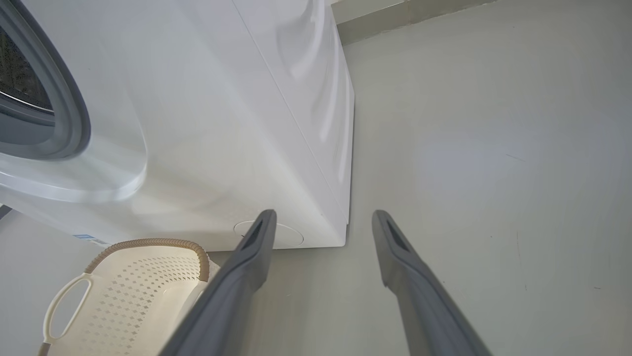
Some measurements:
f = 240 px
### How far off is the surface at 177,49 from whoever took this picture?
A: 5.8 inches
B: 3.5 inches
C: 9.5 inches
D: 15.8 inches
A

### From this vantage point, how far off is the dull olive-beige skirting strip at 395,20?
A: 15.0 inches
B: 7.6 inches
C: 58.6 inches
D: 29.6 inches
D

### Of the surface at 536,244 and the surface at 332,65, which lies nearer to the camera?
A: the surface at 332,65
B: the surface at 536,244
B

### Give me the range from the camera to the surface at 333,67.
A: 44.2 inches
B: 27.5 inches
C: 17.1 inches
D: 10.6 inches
C

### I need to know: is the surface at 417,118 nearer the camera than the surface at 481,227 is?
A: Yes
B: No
B

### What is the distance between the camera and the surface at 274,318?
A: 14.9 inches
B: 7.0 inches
A

